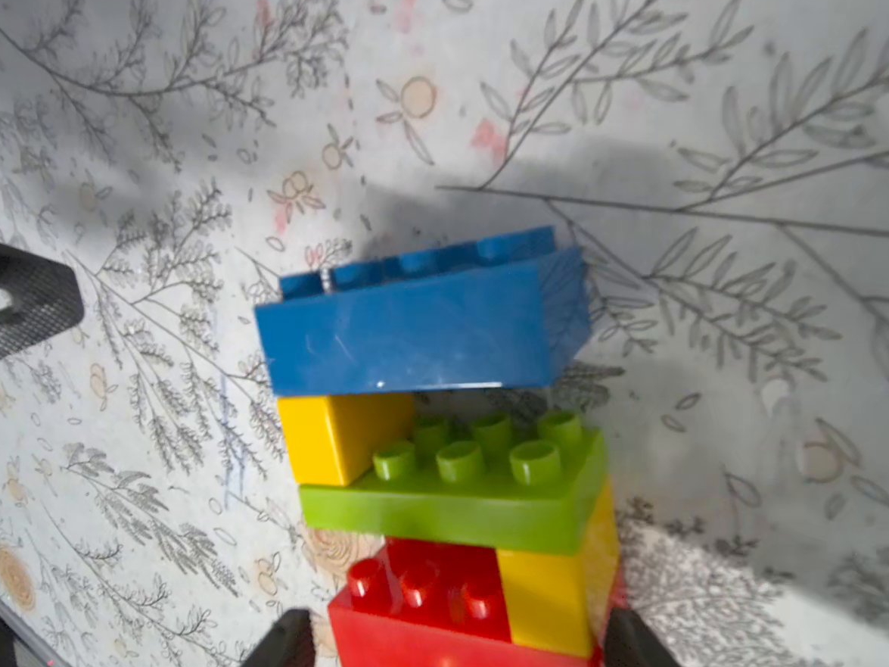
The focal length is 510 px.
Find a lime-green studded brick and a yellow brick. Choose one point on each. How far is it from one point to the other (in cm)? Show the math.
Lime-green studded brick: at (482, 487), depth ~ 9.6 cm
Yellow brick: at (336, 430), depth ~ 10.7 cm
Difference in the image plane ~ 3.1 cm
Depth difference = 10.7 - 9.6 = 1.1 cm
Straight-line distance = sqrt(difference in the image plane**2 + depth difference**2) = sqrt(3.1**2 + 1.1**2) = 3.3 cm
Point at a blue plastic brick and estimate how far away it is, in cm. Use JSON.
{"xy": [472, 313], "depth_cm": 8.5}
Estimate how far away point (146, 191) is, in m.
0.163
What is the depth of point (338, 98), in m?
0.124
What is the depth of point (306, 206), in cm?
13.6
